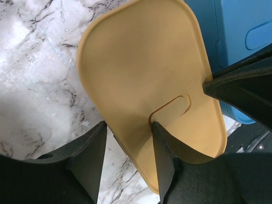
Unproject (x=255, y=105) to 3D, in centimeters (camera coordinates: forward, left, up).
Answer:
(12.5, -9.0, -0.1)

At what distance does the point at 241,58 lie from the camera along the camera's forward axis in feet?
0.532

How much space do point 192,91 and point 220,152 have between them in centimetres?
8.9

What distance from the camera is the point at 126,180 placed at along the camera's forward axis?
0.721 ft

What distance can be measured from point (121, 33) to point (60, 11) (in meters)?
0.065

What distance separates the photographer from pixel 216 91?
14.5 centimetres

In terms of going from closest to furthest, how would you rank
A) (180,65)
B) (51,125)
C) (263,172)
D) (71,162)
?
(263,172) < (71,162) < (180,65) < (51,125)

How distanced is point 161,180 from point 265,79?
90 millimetres

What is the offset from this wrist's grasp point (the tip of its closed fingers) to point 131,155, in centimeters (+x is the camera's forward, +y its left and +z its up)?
(0.1, -0.1, -2.7)

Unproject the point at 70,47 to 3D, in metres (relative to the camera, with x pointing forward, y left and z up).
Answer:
(0.150, 0.060, 0.051)

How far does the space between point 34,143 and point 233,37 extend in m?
0.216

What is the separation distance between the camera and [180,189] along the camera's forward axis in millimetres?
61

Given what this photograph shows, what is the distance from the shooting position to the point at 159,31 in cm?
12.5

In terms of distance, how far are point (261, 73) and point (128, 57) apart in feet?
0.287

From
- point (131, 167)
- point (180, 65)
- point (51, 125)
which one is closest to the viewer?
point (180, 65)

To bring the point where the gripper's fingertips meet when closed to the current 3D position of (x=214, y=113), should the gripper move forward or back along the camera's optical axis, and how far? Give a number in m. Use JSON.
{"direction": "forward", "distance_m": 0.022}

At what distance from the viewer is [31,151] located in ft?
0.543

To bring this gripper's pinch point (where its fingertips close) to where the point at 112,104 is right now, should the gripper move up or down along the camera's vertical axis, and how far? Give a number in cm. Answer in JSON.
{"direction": "up", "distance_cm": 1.9}

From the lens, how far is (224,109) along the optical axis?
18.5 centimetres

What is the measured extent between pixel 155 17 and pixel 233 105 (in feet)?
0.316

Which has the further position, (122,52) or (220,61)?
(220,61)

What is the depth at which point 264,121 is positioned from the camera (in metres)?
0.123

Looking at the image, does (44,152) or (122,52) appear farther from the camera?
(44,152)

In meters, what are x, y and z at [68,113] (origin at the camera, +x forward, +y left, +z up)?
(0.167, 0.069, -0.010)

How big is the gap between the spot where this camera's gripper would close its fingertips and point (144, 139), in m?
0.018

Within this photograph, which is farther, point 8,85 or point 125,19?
point 8,85

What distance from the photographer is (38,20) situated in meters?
0.136
